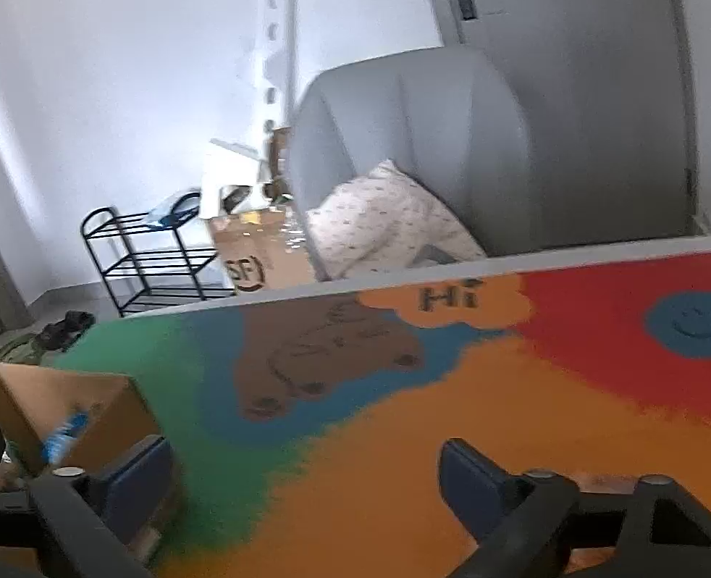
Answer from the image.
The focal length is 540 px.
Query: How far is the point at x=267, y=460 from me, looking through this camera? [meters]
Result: Around 0.352 m.
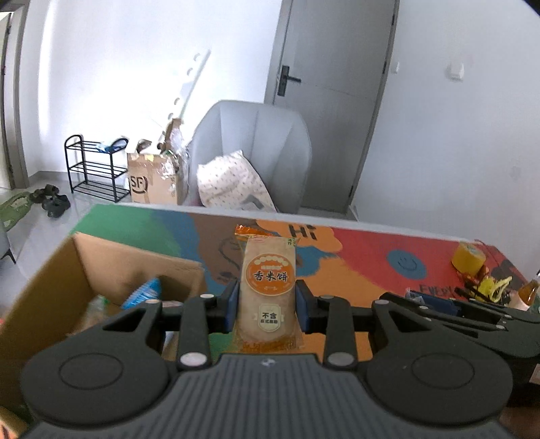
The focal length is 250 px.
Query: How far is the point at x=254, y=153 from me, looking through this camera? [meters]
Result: Around 0.997 m.
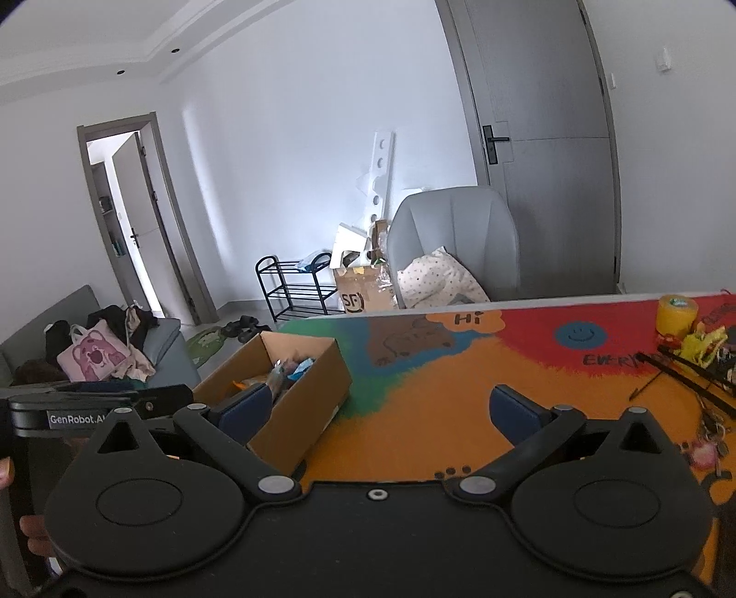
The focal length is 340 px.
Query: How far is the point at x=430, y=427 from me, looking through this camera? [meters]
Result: Around 0.416 m.
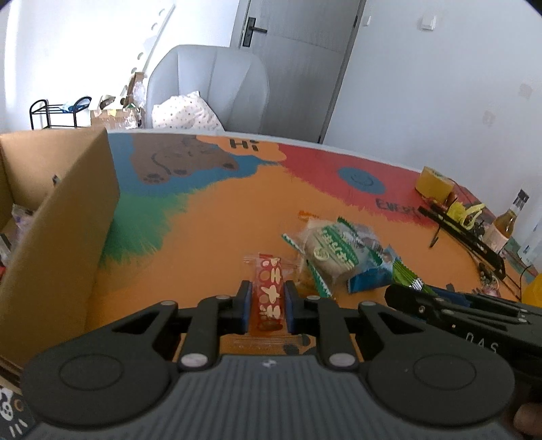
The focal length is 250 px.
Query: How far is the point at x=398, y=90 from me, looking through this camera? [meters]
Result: Around 1.054 m.
